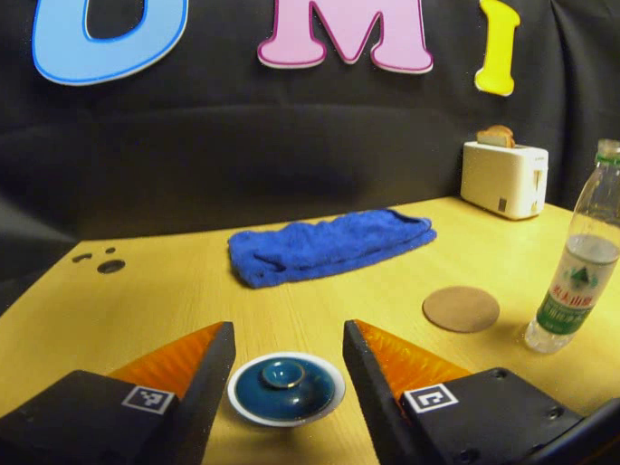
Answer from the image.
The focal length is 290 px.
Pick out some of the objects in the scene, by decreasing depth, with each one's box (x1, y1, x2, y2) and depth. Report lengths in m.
1. bread slice: [476, 125, 515, 148]; 0.513 m
2. white toaster: [461, 141, 548, 220]; 0.474 m
3. blue towel: [229, 209, 436, 288]; 0.424 m
4. round brown coaster: [423, 286, 500, 333]; 0.271 m

